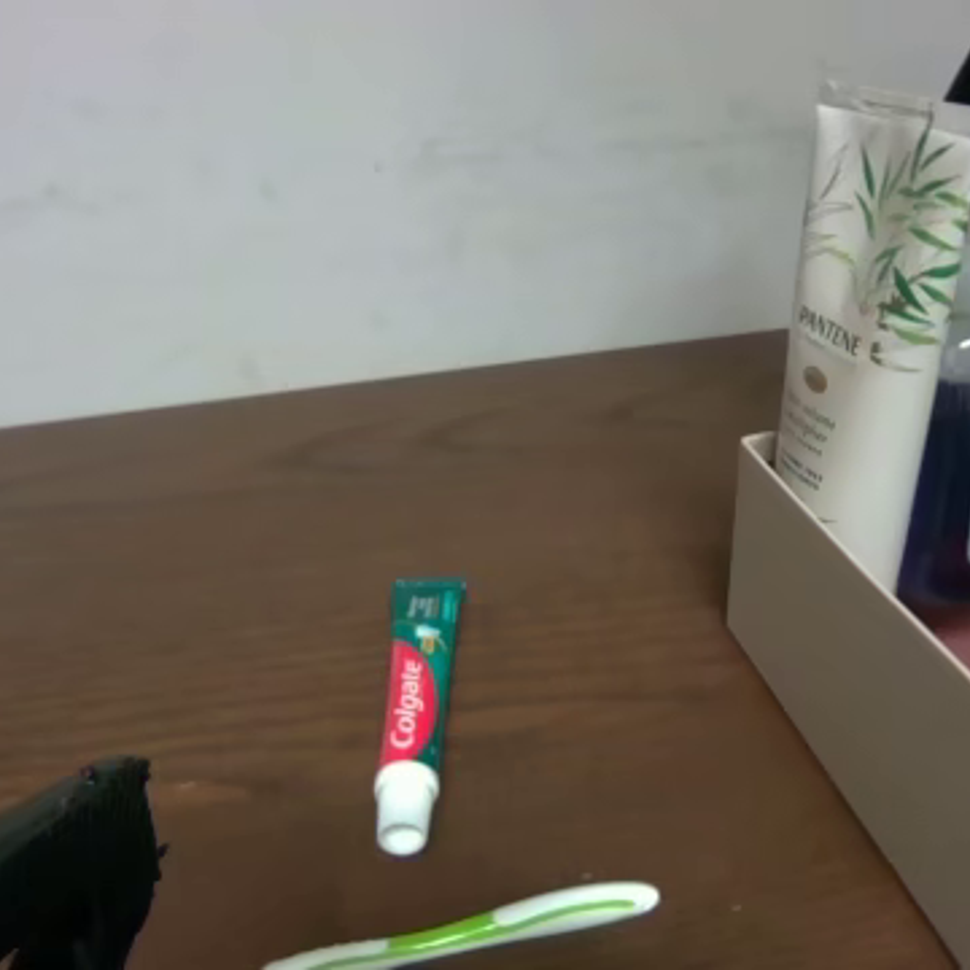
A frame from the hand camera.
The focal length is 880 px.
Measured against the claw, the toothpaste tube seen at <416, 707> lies left.
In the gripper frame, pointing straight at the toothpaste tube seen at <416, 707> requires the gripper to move down.
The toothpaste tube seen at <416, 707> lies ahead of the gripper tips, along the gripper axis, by 180 millimetres.
